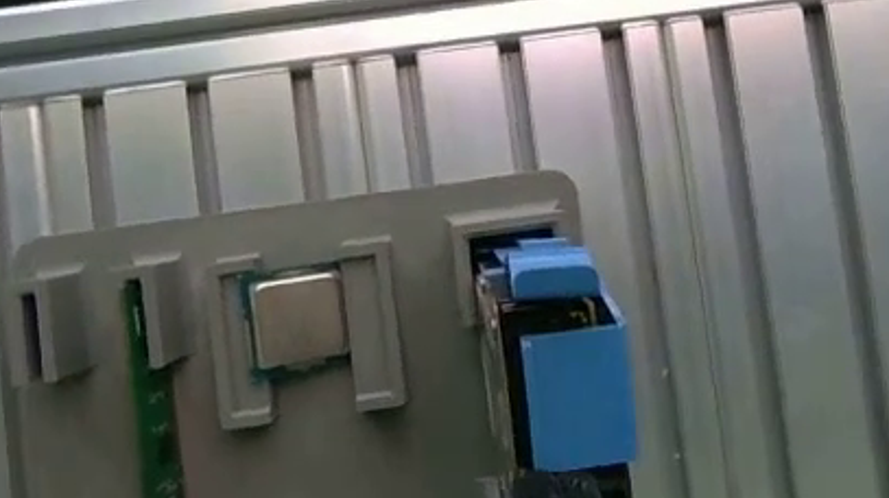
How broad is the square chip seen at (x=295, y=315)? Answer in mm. 31 mm
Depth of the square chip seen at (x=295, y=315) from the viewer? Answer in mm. 302 mm
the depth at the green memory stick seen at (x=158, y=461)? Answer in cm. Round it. 29 cm
